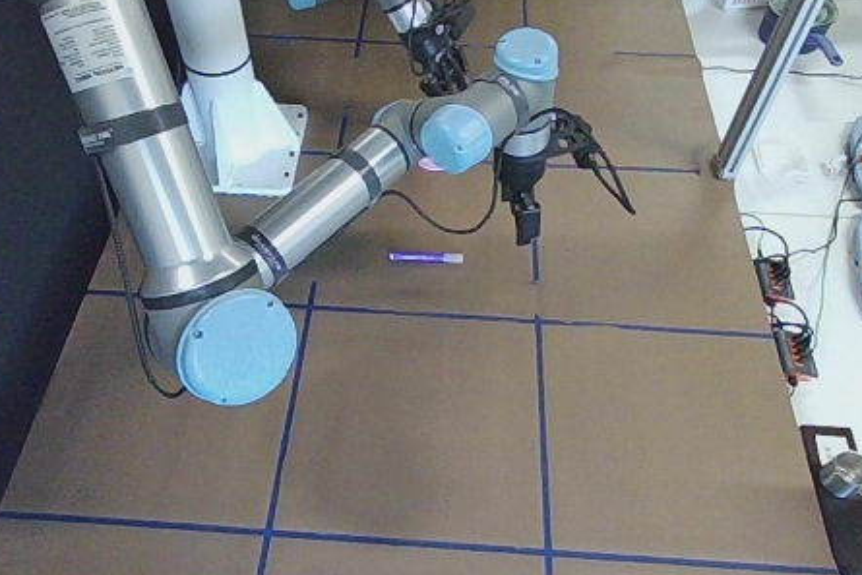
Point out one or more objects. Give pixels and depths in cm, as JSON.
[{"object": "black box under cup", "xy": [855, 527], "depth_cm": 106.6}, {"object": "small steel cup", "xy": [845, 473], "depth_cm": 108.4}]
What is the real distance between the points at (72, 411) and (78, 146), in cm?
62.3
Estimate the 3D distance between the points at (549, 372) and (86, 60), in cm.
82.8
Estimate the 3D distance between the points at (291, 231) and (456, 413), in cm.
43.5
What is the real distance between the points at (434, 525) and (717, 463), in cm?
44.2
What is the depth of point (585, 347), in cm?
120.8
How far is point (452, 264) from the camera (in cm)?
130.4
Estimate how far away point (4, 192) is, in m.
1.15
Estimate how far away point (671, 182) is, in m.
1.44
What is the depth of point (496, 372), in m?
1.18
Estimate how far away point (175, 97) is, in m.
0.63
